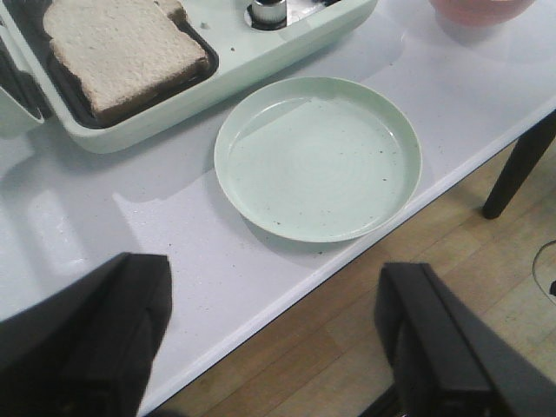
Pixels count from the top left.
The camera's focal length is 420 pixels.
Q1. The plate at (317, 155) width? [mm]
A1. approx. 183mm

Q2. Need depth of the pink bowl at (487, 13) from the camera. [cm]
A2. approx. 45cm

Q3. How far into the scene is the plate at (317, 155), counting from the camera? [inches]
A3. approx. 16in

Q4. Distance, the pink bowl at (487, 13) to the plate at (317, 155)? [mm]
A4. approx. 241mm

